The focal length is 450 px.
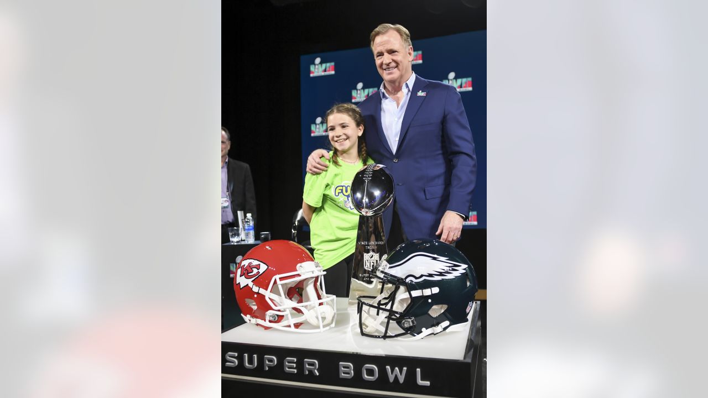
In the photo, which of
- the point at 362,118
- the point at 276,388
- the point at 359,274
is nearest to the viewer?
the point at 276,388

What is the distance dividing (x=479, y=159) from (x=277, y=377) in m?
1.86

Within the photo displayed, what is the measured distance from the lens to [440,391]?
930mm

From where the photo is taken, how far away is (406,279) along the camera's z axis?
1.14 meters

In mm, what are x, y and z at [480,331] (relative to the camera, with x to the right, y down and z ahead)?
(363, 380, 1294)

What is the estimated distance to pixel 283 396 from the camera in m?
1.03

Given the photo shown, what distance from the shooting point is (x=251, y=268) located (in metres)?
1.23

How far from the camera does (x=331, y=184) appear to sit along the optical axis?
6.13 feet

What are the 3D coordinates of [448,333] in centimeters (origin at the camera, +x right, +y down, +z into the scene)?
(24, 35, 116)

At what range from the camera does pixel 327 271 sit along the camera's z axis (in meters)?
1.93

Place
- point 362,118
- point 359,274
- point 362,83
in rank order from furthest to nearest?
1. point 362,83
2. point 362,118
3. point 359,274

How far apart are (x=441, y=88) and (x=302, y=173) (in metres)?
1.07

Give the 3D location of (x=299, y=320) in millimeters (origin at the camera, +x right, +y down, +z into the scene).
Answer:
(-143, 320, 1183)

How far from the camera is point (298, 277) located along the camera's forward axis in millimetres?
1198

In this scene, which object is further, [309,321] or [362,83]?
[362,83]

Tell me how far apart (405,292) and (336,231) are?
765 millimetres

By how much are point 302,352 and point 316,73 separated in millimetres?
1992

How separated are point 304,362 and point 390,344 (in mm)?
203

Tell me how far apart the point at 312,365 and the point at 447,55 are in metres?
2.08

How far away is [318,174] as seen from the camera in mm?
1903

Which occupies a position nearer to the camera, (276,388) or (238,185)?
(276,388)

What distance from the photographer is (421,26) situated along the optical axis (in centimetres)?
259

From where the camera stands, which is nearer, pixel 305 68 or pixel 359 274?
pixel 359 274
